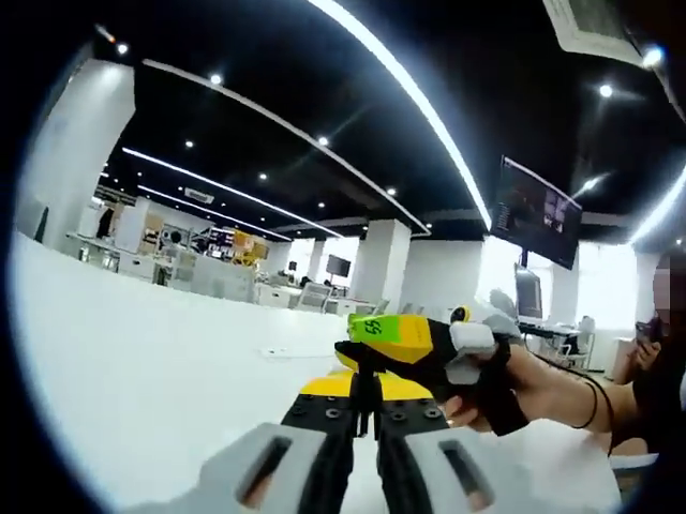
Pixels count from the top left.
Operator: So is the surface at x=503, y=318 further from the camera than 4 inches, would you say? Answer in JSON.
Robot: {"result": true}
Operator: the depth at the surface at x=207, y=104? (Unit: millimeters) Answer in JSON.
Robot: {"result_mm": 1970}
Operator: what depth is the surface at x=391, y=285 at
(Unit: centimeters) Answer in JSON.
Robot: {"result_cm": 463.3}
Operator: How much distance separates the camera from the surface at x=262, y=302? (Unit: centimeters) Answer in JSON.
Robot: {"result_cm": 232.5}
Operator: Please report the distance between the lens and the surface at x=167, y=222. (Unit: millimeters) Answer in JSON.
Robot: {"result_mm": 4843}
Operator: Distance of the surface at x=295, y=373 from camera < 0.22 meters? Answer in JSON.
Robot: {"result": false}
